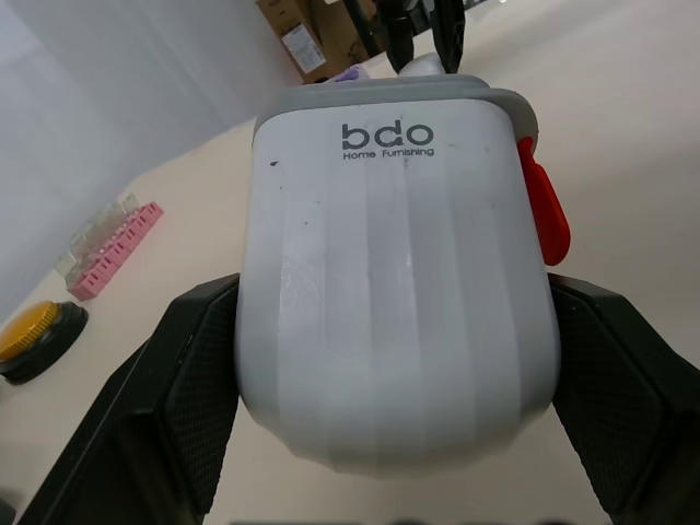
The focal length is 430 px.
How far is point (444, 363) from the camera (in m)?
0.069
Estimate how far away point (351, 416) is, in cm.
6.9
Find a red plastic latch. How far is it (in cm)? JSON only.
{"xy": [550, 219], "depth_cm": 10.6}
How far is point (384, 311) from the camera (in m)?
0.072
